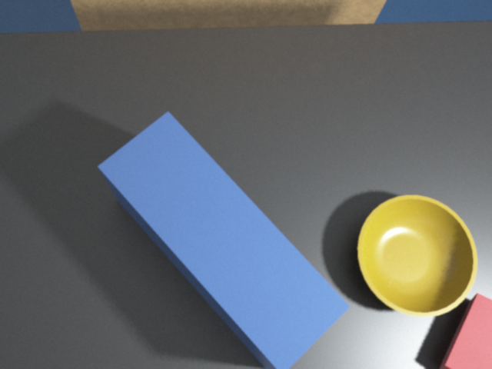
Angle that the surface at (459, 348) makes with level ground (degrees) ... 16
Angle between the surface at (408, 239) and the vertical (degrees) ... 90
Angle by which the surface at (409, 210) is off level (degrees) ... 56
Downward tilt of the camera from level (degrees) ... 73
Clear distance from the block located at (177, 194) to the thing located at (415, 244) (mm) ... 36
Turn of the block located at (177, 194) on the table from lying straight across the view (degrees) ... 47
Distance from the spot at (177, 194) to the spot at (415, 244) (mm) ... 209
